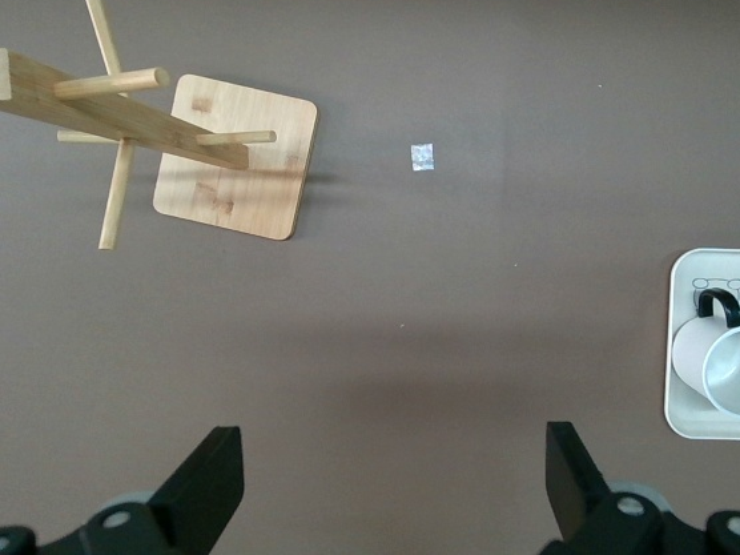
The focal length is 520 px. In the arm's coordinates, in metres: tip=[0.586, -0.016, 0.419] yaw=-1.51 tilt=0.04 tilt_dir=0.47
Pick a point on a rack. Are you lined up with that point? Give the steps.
Rack: pixel (133, 116)
Spot straight below the gripper: (427, 277)
Error right in the image ≈ -0.189 m
Error up in the image ≈ 0.142 m
Image right, in the arm's axes = (cos(yaw), sin(yaw)) = (cos(-1.51), sin(-1.51)) = (0.061, -0.998)
Image up, in the arm's axes = (-sin(yaw), cos(yaw)) = (0.998, 0.061)
Move = error right × image right + error up × image up = -0.189 × (0.061, -0.998) + 0.142 × (0.998, 0.061) = (0.130, 0.197) m
Goal = tip + move = (0.586, -0.016) + (0.130, 0.197) = (0.716, 0.181) m
Distance to move = √(0.130² + 0.197²) = 0.236 m
Lined up (within 0.02 m)? 0.236 ≥ 0.02, so no
